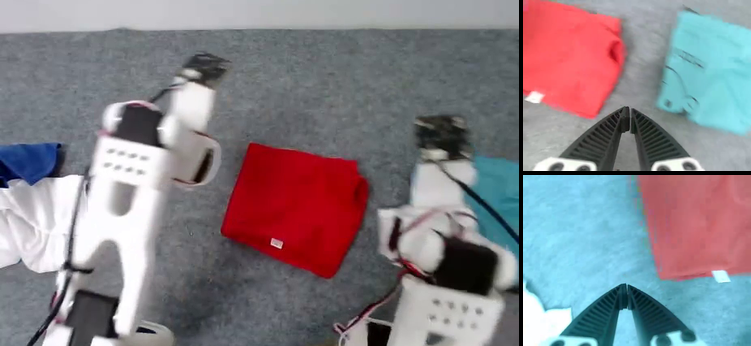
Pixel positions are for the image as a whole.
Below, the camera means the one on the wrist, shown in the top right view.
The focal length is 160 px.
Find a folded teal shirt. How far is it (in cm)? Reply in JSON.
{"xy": [708, 67], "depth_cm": 26.1}
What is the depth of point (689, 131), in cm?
28.0
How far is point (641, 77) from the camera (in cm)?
27.5
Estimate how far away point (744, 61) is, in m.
0.250
